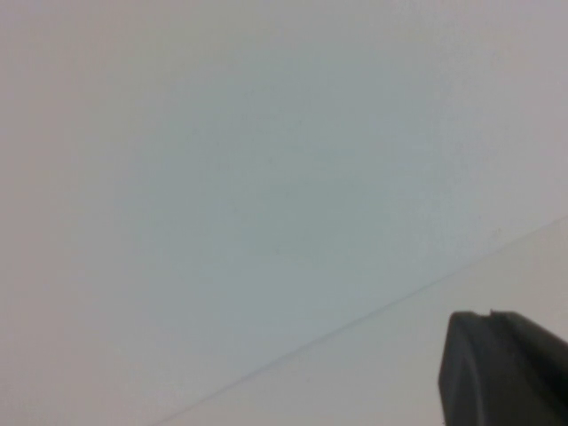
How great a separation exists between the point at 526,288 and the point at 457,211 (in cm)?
10.4

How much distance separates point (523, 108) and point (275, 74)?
0.27m

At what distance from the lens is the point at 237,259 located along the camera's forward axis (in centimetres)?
53.8

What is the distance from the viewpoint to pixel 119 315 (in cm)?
52.8

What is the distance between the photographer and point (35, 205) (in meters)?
0.47

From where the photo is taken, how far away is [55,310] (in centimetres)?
51.0

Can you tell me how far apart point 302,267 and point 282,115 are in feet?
0.53

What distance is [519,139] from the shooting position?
57.1 centimetres

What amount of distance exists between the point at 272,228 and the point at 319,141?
0.10 m

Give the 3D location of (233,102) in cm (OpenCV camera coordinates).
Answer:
(-4.6, -10.2, 47.7)

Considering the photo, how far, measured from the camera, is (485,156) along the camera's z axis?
22.36 inches

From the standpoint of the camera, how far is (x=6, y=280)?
48.9cm

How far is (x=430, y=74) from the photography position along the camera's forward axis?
1.695ft

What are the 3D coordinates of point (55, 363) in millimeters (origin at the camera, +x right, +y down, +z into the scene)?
(-224, 141, 528)

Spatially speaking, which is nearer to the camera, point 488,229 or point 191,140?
point 191,140

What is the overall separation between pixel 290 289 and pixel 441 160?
20.6 cm

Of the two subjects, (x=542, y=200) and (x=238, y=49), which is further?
(x=542, y=200)

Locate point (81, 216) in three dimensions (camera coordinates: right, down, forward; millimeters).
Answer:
(-182, -2, 483)

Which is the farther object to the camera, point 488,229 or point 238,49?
point 488,229

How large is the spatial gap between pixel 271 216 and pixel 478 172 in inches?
8.96

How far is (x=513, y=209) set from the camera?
1.974 feet
